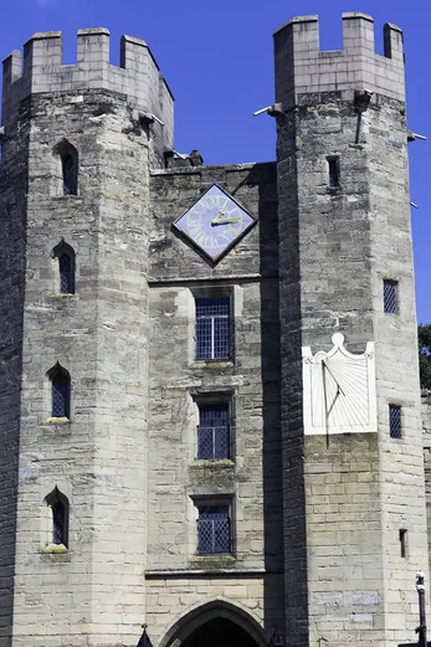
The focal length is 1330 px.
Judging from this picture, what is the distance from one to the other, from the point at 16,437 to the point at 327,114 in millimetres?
9027

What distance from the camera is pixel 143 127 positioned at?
28.3 m

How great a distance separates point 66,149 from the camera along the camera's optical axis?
91.1 feet

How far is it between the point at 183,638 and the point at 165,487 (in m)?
2.97

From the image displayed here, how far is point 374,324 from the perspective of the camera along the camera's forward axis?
25815 mm

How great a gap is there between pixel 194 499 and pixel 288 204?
625 centimetres

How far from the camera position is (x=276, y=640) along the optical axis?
81.9 feet

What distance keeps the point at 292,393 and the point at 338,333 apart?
1.47m

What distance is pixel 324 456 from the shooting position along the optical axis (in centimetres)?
2521

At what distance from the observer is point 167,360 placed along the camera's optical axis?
2739 cm

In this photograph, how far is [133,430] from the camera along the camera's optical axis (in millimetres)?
26417

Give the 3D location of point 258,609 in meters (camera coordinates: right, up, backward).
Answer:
(0.84, -5.50, -25.63)

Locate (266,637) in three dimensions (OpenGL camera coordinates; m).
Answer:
(0.98, -6.02, -25.52)

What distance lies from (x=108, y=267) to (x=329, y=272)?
4474mm

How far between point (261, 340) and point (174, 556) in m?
4.67

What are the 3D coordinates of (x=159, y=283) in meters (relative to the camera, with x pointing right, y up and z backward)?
(-1.17, 0.83, -27.78)

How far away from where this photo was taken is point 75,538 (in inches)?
995

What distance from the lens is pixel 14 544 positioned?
2554 centimetres
